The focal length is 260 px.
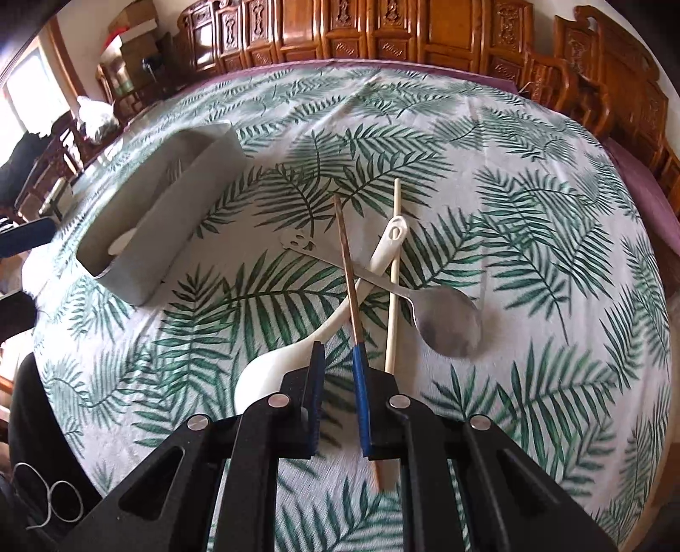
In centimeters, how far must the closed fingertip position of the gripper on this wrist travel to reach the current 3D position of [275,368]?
3.7

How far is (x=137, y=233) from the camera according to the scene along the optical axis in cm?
16.0

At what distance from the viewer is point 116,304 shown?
197 millimetres

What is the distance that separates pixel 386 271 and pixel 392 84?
0.397 metres

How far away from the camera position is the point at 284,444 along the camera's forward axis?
0.067 m

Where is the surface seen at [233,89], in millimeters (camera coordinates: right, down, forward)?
(-260, -488, 471)

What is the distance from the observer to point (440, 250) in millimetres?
182

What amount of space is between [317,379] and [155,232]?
18.7 cm

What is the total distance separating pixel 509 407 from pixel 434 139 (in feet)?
0.913

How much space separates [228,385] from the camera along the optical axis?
0.498 ft

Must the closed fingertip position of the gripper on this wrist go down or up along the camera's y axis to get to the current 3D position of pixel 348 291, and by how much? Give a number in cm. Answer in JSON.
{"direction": "up", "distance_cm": 3.3}

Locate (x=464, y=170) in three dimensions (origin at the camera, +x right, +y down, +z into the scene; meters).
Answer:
(0.127, -0.117, 0.223)

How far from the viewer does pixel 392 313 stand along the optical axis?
0.158 metres

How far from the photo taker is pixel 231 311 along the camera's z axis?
6.98 inches

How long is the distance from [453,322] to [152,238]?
0.778 feet

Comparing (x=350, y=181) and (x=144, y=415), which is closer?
(x=144, y=415)

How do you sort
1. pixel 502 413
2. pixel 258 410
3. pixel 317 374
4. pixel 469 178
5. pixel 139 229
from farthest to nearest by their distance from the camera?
1. pixel 469 178
2. pixel 139 229
3. pixel 502 413
4. pixel 317 374
5. pixel 258 410

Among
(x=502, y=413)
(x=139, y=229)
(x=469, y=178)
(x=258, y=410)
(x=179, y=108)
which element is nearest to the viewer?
(x=258, y=410)

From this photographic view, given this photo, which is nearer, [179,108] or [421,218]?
[421,218]

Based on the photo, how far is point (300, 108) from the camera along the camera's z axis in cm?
33.0

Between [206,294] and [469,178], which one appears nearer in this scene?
[206,294]

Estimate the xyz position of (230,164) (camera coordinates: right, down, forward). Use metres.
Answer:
(-0.114, -0.128, 0.237)

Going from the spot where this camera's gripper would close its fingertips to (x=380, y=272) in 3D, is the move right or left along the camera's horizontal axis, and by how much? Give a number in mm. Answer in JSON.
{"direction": "right", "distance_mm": 27}

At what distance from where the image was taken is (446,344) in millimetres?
146

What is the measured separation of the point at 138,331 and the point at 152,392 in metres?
0.059

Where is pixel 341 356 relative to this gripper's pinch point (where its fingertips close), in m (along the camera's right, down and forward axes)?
(0.001, 0.006, 0.025)

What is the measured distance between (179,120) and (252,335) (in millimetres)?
584
